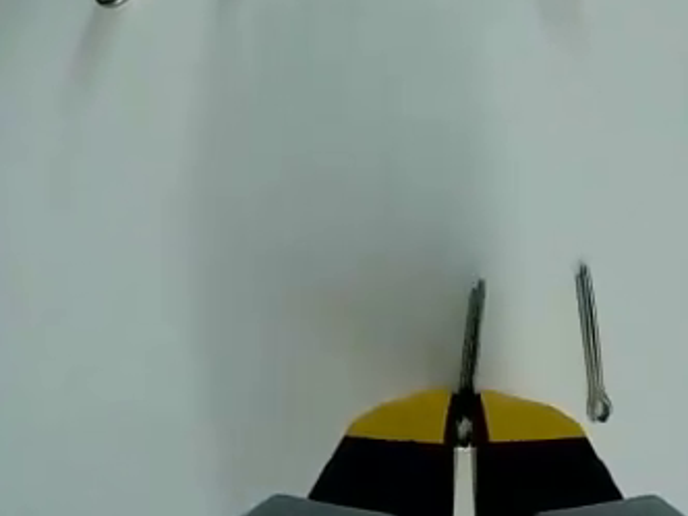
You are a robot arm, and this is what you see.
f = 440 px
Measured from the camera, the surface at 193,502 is 13 cm away.
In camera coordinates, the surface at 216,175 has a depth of 13 cm.
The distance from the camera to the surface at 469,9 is 13 cm.
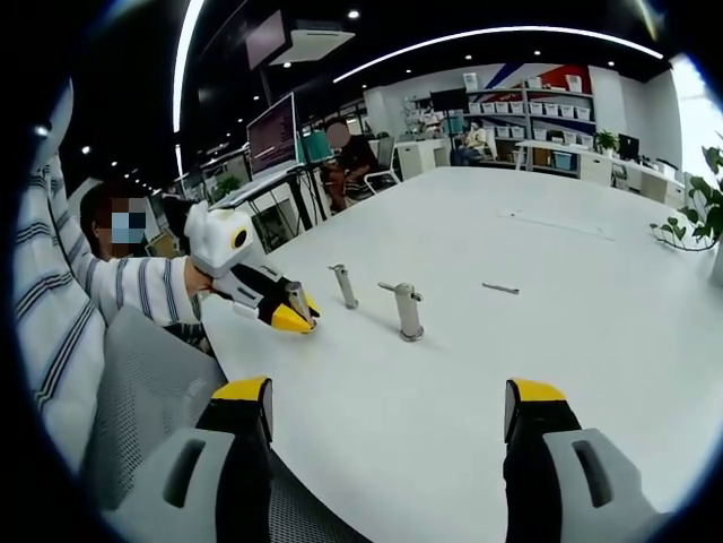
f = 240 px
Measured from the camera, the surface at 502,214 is 48 cm away.
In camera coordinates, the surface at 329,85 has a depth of 139 cm.
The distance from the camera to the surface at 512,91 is 312 cm.
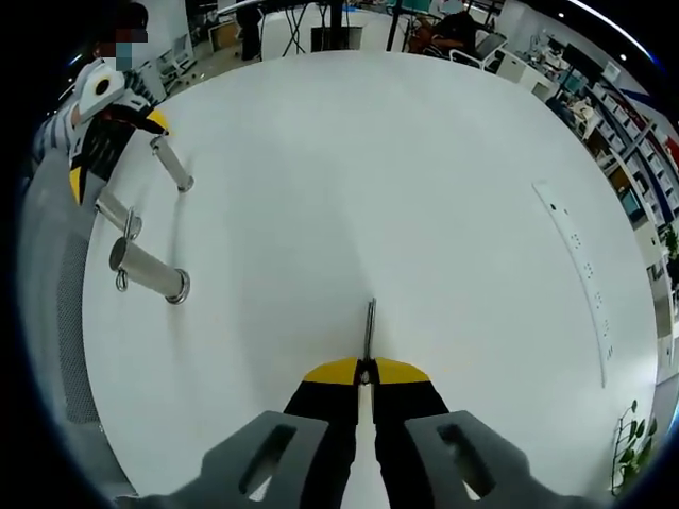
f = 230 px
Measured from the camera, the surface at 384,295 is 14 cm away.
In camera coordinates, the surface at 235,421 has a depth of 10 cm.
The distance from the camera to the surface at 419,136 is 20 cm.
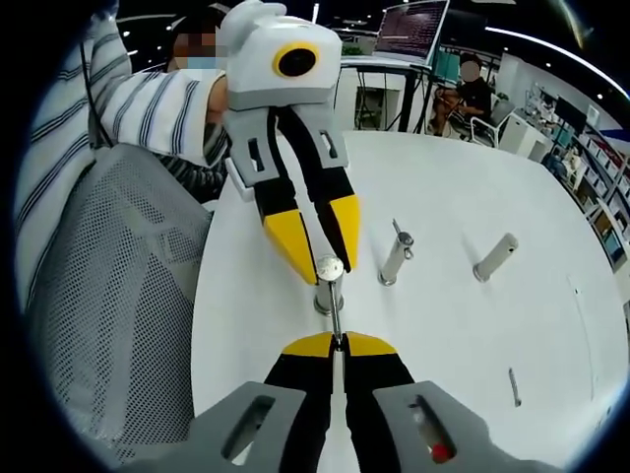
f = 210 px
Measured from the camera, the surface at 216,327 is 16 cm away.
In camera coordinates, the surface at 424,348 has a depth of 15 cm.
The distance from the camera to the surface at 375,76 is 131 cm.
